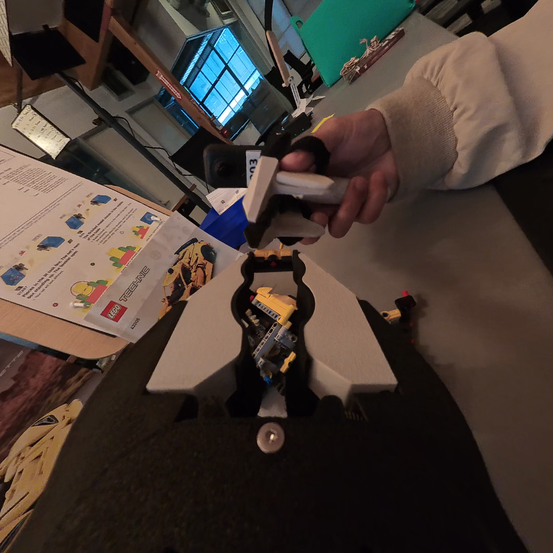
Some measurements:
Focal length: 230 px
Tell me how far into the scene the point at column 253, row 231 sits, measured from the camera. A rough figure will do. 0.16 m.
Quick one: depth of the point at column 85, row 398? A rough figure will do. 0.35 m.
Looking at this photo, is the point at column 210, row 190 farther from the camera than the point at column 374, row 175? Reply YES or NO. YES.
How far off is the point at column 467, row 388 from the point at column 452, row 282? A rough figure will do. 0.09 m.
